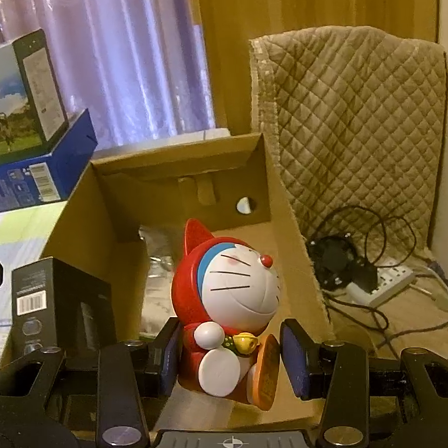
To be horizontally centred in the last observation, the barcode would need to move right.
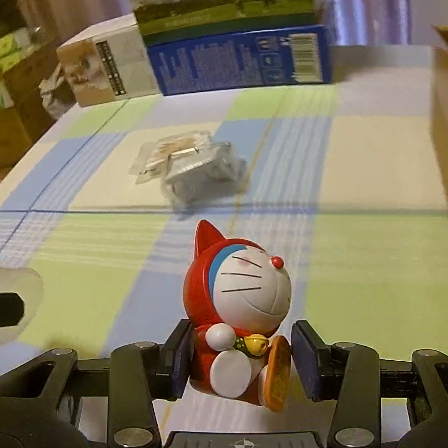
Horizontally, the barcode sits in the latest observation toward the right.
